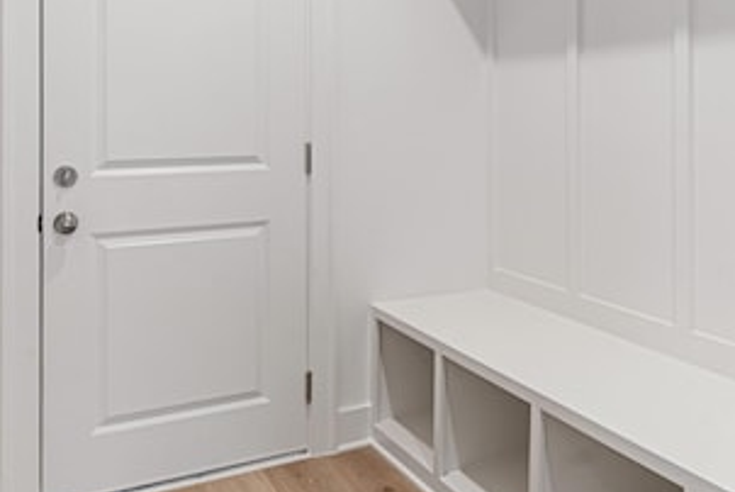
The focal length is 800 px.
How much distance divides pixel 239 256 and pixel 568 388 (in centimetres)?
118

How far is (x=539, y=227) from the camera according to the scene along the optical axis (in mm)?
2731

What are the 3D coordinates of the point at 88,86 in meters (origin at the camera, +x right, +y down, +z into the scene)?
(-0.81, -0.48, 2.43)

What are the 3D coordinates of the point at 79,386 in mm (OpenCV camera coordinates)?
(-831, 396, 2539)

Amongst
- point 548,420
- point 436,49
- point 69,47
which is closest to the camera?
point 548,420

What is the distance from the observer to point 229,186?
262 centimetres

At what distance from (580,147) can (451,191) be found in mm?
601

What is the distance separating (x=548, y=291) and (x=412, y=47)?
984 millimetres

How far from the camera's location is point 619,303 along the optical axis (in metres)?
2.37

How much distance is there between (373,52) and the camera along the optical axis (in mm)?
2760

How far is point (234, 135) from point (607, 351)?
1332mm

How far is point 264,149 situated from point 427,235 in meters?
0.68

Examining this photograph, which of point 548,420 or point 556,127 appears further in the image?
point 556,127

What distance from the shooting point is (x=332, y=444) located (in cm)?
287

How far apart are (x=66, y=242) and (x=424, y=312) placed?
1124 mm

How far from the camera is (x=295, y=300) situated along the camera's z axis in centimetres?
277

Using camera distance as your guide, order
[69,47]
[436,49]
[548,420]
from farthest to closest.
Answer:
[436,49] → [69,47] → [548,420]

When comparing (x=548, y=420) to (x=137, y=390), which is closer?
(x=548, y=420)

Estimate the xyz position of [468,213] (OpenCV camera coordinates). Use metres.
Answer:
(0.38, -0.13, 2.98)

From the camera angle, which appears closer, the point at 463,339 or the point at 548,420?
the point at 548,420

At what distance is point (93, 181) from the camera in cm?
247

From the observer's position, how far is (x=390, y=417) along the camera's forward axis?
116 inches

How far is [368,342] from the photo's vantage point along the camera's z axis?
2.91 metres
